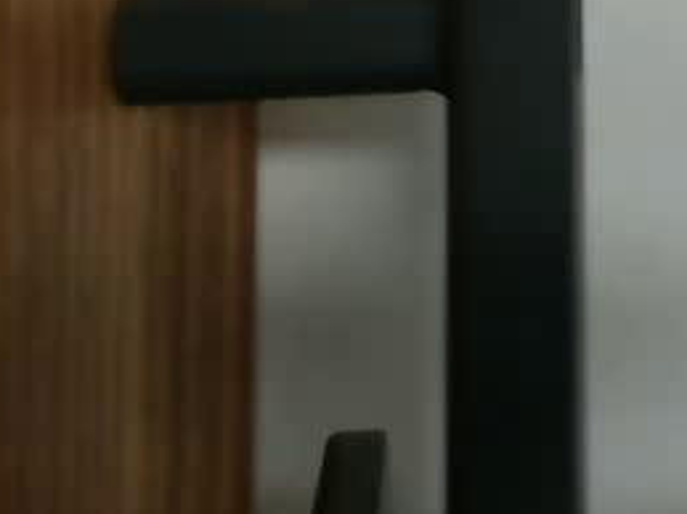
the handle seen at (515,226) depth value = 173 mm.
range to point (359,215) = 240 mm.
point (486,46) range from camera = 174 mm.
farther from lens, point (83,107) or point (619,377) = Point (619,377).
